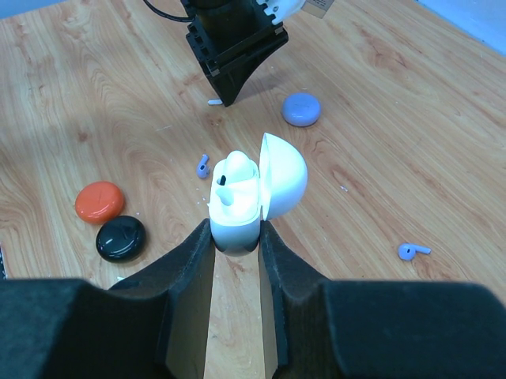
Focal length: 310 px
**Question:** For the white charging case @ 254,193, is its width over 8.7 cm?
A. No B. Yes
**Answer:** A.

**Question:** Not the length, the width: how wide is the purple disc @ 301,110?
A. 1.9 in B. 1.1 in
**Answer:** A.

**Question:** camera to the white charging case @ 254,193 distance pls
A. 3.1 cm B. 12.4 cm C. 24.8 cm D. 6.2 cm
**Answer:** B.

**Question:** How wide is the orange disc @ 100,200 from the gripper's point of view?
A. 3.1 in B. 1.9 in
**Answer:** B.

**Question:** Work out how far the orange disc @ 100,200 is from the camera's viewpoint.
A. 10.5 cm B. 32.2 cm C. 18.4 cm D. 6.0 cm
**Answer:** B.

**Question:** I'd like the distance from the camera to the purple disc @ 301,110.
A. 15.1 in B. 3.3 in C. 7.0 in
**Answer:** A.

